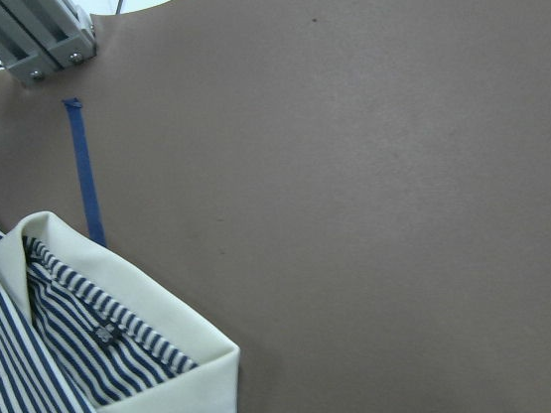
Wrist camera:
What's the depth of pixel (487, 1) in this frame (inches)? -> Estimated at 11.8 in.
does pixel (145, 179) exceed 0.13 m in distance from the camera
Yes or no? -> yes
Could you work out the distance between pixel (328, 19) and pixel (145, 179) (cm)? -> Around 16.7 cm, point to point.
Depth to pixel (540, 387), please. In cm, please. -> Roughly 21.1 cm.
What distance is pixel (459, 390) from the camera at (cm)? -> I'd estimate 21.7 cm.
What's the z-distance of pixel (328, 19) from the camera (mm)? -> I'd estimate 321 mm.
